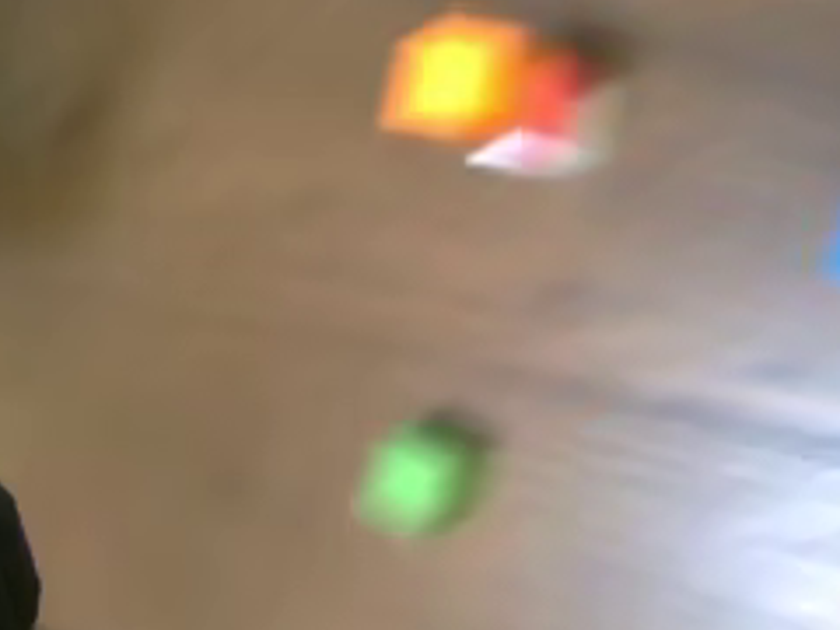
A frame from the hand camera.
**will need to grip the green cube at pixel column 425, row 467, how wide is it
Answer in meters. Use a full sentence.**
The physical width of the green cube at pixel column 425, row 467 comes out to 0.035 m.

